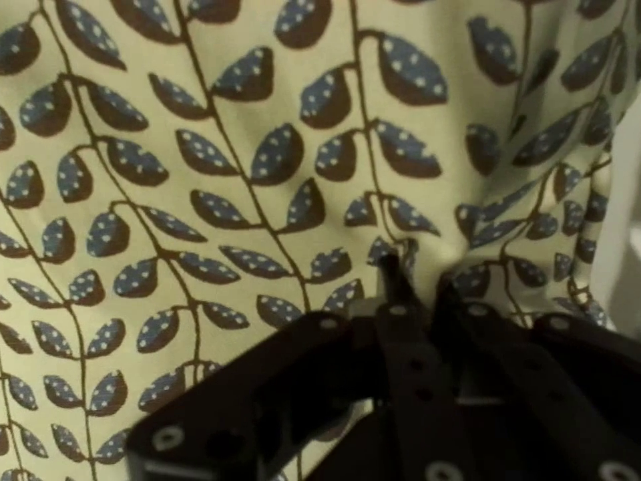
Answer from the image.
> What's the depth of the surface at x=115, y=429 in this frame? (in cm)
19.1 centimeters or so.
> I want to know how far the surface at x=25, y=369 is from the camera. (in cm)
It's 19.6 centimeters away.
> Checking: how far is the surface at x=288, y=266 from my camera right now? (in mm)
Close to 156 millimeters.
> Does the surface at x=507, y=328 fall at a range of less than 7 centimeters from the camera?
no
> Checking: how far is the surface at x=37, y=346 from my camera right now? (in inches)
It's about 7.5 inches away.
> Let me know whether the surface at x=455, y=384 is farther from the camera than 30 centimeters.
no
